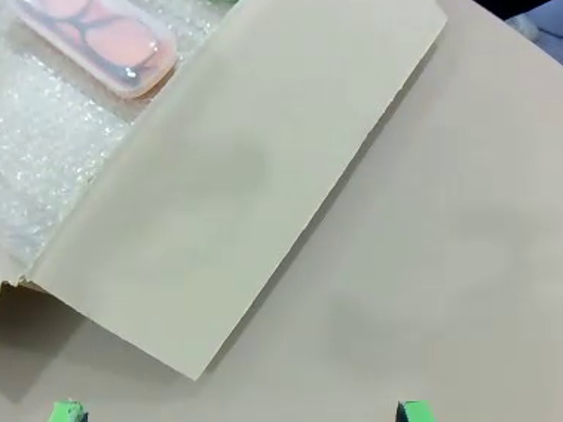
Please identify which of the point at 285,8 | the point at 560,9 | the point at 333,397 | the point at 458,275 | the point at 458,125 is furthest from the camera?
the point at 560,9

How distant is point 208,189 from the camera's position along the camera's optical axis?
0.313 metres

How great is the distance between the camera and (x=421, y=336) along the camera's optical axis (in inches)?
14.28

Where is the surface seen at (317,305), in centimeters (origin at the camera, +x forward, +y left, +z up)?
(36.5, -2.5, -6.4)

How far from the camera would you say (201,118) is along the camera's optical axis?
0.303 metres

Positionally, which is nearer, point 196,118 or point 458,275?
point 196,118

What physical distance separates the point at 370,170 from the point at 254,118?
0.364 ft

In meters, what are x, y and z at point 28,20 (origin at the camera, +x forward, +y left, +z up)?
(0.401, 0.210, 0.167)

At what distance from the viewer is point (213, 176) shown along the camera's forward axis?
313 millimetres

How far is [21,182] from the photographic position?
365 mm

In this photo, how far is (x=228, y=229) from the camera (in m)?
0.324

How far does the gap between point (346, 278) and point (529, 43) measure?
0.901 ft

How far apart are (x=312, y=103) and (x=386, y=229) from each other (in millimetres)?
107

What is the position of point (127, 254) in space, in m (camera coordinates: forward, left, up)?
(0.292, 0.086, -0.023)

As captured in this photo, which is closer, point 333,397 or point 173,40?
point 333,397

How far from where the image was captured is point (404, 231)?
1.252 ft

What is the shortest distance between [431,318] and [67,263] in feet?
0.807

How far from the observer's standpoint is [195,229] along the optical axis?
0.312 m

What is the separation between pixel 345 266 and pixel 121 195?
166 millimetres

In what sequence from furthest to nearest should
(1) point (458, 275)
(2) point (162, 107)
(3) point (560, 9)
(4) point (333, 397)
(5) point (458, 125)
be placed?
(3) point (560, 9)
(5) point (458, 125)
(1) point (458, 275)
(4) point (333, 397)
(2) point (162, 107)

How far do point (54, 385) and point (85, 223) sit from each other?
143mm

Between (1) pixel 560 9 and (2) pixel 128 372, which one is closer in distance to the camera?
(2) pixel 128 372

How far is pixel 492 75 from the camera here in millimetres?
421
